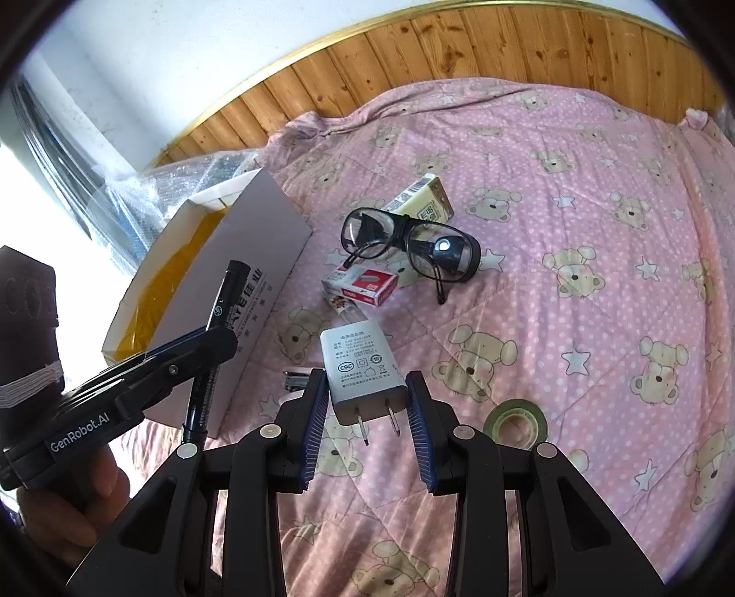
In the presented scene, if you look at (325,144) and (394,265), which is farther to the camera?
(325,144)

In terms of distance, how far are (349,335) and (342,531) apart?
0.170 m

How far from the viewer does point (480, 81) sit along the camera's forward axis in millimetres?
369

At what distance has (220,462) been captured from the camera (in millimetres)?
65

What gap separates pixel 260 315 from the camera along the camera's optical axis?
0.324 meters

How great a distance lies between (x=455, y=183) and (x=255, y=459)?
36.0cm

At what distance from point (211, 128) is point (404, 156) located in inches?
25.08

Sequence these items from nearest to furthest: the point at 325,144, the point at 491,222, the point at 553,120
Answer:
the point at 491,222 → the point at 553,120 → the point at 325,144

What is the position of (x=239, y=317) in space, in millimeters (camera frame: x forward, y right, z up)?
(296, -140, -15)

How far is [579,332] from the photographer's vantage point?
0.584ft

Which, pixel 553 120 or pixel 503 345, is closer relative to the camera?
pixel 503 345

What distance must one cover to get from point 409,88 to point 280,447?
1.928 ft

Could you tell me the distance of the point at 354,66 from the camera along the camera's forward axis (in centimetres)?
42.0

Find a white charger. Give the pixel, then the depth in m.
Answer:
(361, 363), 0.116 m

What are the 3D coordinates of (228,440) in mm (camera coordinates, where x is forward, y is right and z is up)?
(262, -150, -151)

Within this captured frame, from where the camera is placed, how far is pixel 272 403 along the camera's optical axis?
0.261m

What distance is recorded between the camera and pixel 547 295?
206mm

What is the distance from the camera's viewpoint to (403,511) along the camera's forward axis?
0.166 m
